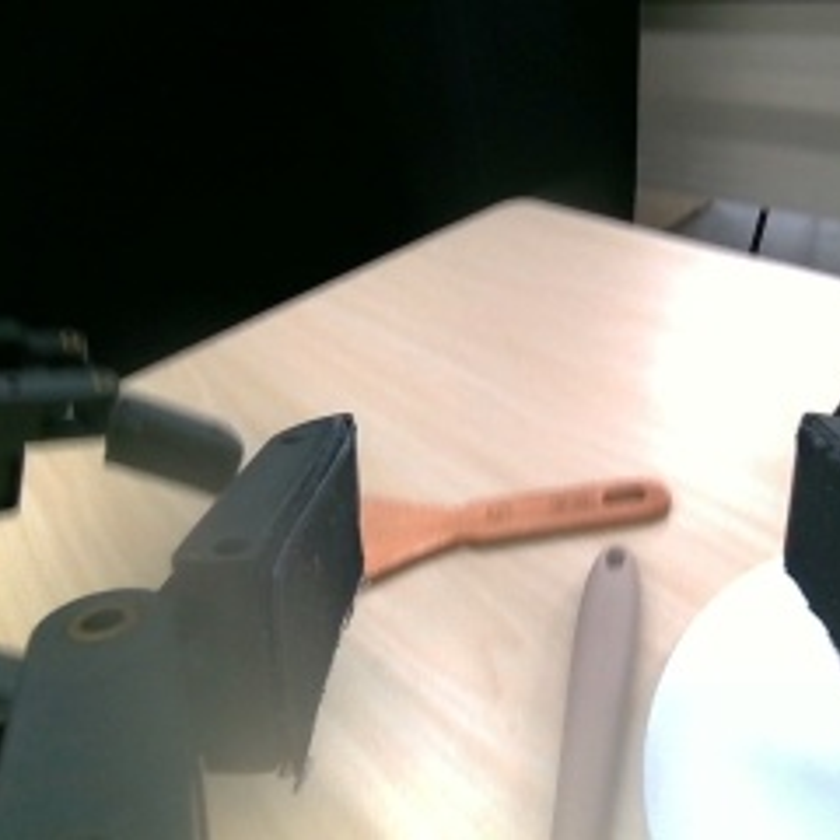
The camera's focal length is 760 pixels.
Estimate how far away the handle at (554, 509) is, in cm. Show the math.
Physical span ≈ 9.4 cm
Endpoints: (461, 523), (669, 494)
Span in pixels = √((669 − 461)² + (523 − 494)²) = 210 px
Distance = focal length × physical span ÷ span in pixels = 760 × 9.4 ÷ 210 = 34.0 cm
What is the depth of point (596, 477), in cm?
37.1
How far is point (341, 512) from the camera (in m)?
0.088
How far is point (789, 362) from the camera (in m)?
0.426
